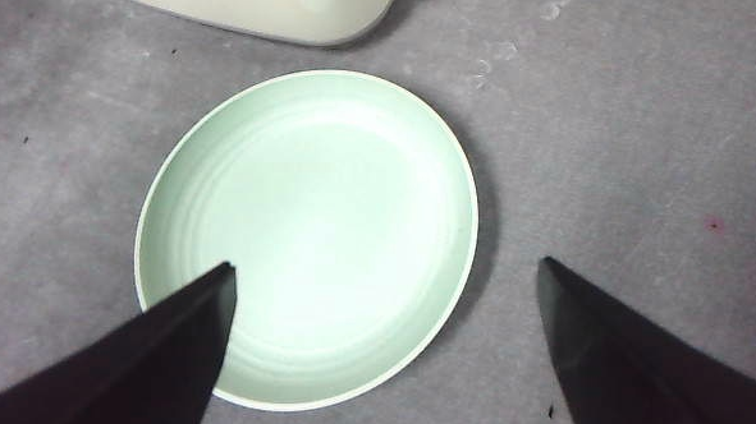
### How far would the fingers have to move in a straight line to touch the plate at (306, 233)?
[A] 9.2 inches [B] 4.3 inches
A

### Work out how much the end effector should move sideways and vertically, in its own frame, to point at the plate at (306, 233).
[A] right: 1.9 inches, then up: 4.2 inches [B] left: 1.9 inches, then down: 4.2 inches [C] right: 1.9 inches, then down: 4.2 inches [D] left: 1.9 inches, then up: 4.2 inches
B

